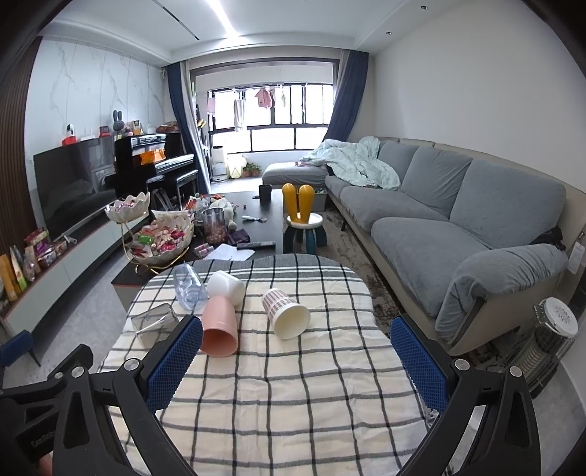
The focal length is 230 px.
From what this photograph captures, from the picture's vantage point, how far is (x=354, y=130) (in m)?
3.02

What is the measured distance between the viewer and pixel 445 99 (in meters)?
1.30

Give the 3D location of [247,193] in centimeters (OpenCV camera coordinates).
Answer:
(-37.9, -45.4, 169.1)

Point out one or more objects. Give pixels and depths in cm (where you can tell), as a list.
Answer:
- pink cup (219, 326): 33.4 cm
- checked paper cup (286, 313): 37.6 cm
- clear glass (152, 322)
- small heater (549, 341)
- grey sofa (458, 227): 110.4 cm
- clear bluish plastic cup (189, 287)

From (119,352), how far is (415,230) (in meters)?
1.20

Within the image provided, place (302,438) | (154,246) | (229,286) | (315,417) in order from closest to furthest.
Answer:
(302,438)
(315,417)
(229,286)
(154,246)

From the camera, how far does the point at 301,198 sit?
140.1 cm

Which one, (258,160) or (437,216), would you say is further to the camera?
(258,160)

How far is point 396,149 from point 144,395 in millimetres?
2565

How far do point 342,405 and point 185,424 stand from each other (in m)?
0.24

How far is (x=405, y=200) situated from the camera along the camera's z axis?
148.5 centimetres

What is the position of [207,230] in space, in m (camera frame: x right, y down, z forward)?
(-0.380, -0.093, 0.914)

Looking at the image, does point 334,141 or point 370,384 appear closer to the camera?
point 370,384

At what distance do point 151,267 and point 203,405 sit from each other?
59.4 cm

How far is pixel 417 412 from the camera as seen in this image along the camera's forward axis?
0.794 feet

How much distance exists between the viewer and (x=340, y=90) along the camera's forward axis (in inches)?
105.74

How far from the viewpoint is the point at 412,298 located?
823mm

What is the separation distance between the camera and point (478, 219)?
953mm
